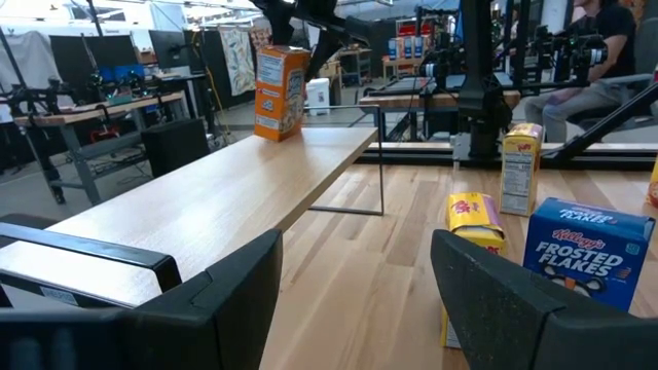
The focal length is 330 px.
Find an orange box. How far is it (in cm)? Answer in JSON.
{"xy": [282, 60], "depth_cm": 42.6}
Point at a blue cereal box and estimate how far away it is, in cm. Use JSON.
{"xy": [588, 241], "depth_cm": 24.7}
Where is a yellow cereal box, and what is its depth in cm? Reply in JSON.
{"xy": [471, 215], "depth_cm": 26.8}
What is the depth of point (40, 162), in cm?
301.2
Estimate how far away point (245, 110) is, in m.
6.069
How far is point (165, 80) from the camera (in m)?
3.525
